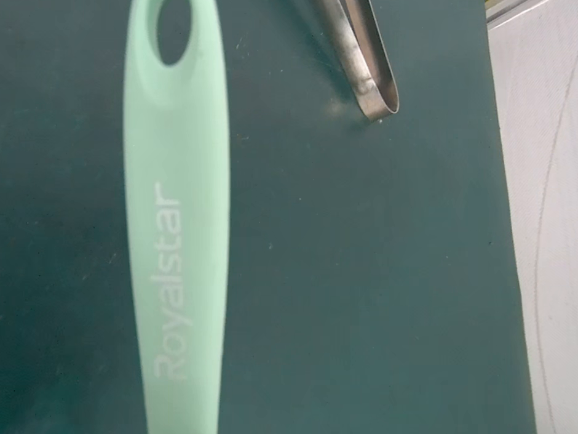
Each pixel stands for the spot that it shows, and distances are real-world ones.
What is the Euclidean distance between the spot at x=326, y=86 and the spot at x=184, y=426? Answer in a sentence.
The segment joining the spot at x=326, y=86 and the spot at x=184, y=426 has a length of 22.8 centimeters.
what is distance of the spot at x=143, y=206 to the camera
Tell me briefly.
The depth of the spot at x=143, y=206 is 6.0 centimeters.
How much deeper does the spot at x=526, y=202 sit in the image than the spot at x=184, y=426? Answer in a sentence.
The offset in depth of the spot at x=526, y=202 relative to the spot at x=184, y=426 is 36.6 centimeters.
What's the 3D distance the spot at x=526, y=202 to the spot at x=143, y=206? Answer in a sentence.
Measured point to point, the spot at x=526, y=202 and the spot at x=143, y=206 are 43.5 centimeters apart.
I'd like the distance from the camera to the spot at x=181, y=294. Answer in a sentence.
In this image, the depth of the spot at x=181, y=294 is roughly 6.2 centimeters.
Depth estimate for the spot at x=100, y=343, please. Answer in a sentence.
The z-distance from the camera to the spot at x=100, y=343 is 14.4 centimeters.
